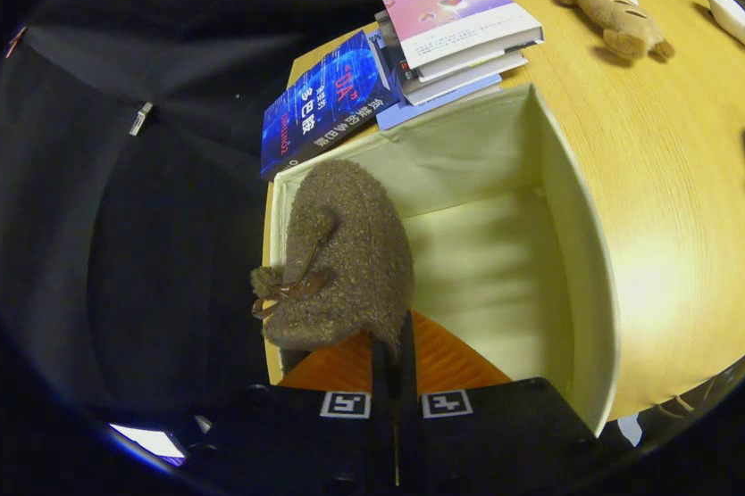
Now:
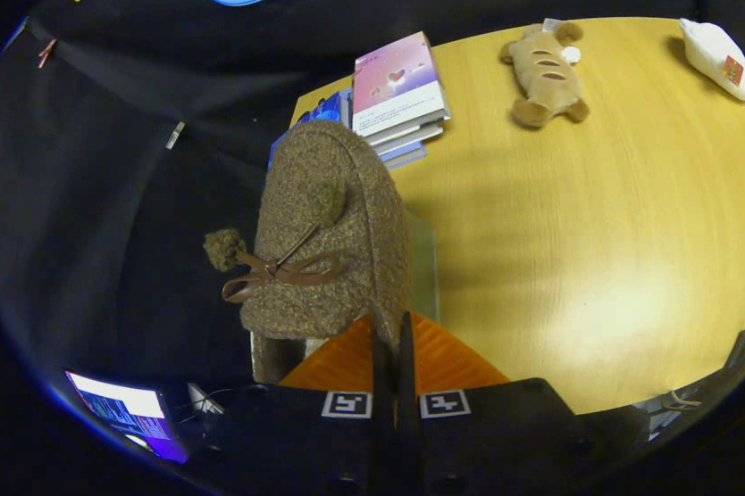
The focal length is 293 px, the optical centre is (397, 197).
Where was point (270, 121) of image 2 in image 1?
[257, 95]
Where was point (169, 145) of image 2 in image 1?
[133, 131]
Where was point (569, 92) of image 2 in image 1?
[653, 30]
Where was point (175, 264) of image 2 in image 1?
[150, 278]
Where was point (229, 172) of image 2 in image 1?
[208, 160]
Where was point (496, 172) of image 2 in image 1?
[603, 112]
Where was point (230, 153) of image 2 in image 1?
[208, 137]
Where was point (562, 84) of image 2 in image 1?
[645, 22]
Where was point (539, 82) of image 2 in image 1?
[625, 17]
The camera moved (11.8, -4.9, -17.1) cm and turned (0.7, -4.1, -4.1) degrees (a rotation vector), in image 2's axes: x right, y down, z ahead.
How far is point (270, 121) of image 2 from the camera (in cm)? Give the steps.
In image 1: (257, 95)
Lens distortion: too large to triangulate
Estimated depth ≈ 96.3 cm
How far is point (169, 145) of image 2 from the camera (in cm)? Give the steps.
In image 1: (133, 131)
Lens distortion: too large to triangulate
Estimated depth ≈ 77.6 cm
